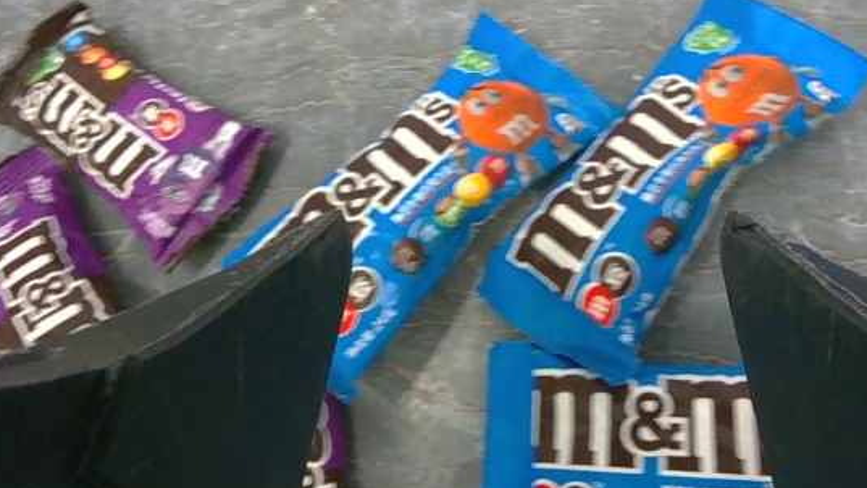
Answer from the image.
Does the blue packet at (x=756, y=75) come after or before the image centre in a right-to-left scan?
=> before
Suppose a straight sweep across the picture passes the glossy purple-brown candy packet at (x=160, y=151) and then the blue packet at (x=756, y=75). Does it end on the left or right side?
=> right
